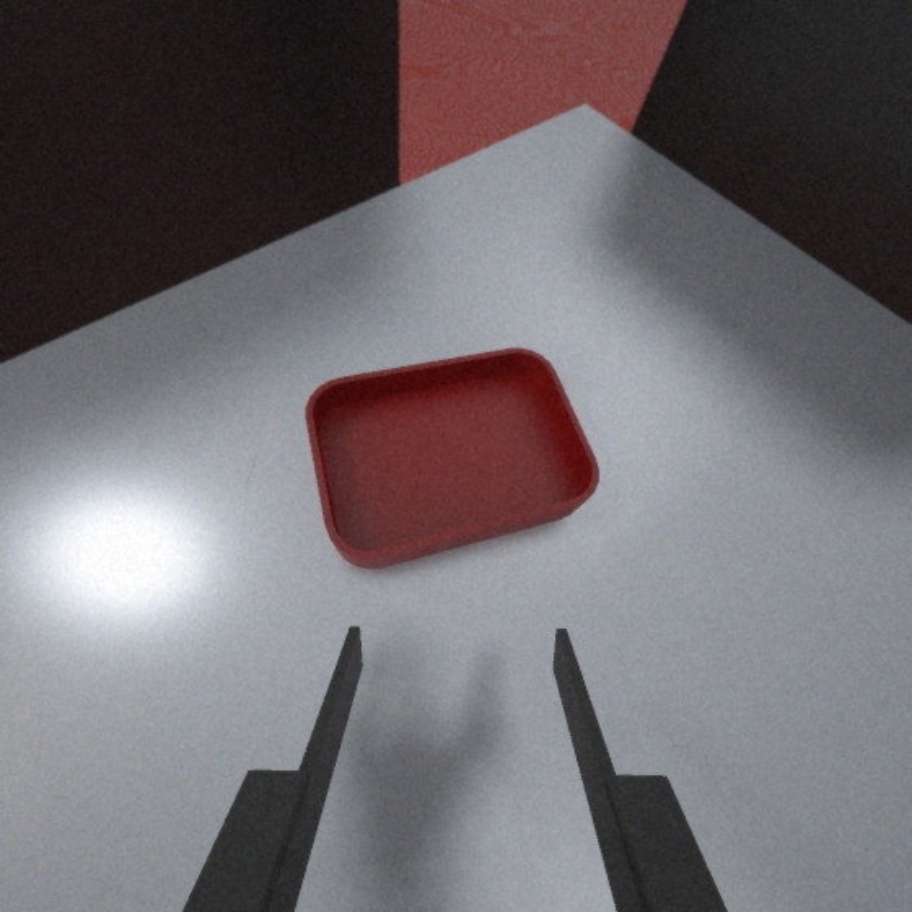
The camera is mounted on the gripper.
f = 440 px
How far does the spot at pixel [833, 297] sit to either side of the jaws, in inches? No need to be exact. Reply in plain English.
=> The left/right gap between the gripper fingers and the spot at pixel [833, 297] measures 12 inches right.
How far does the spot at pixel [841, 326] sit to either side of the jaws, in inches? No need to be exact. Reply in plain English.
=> The left/right gap between the gripper fingers and the spot at pixel [841, 326] measures 12 inches right.
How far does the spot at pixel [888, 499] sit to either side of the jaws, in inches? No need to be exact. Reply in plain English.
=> The left/right gap between the gripper fingers and the spot at pixel [888, 499] measures 11 inches right.
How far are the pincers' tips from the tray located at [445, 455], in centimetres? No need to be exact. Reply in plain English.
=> The gap between the jaw tips and the tray located at [445, 455] is about 12 centimetres.
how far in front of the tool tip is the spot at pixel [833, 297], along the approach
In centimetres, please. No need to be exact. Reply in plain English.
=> The along-axis distance from the fingertips to the spot at pixel [833, 297] works out to 25 centimetres.
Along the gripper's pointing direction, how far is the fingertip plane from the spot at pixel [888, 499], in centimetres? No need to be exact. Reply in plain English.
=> Measured along the approach axis, the fingertips are short of the spot at pixel [888, 499] by 13 centimetres.
